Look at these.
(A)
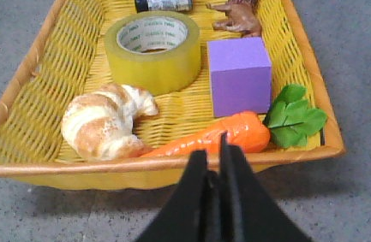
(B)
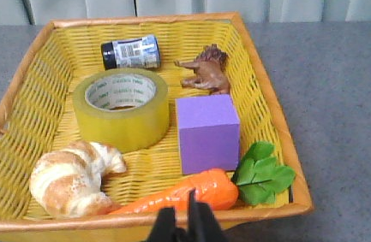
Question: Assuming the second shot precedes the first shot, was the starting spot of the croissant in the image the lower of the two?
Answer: Yes

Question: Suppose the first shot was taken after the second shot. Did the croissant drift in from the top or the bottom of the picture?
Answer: The bottom

